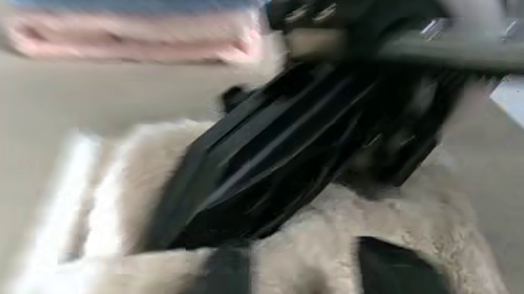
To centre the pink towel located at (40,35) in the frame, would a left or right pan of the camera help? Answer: left
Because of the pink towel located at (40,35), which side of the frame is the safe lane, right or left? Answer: right
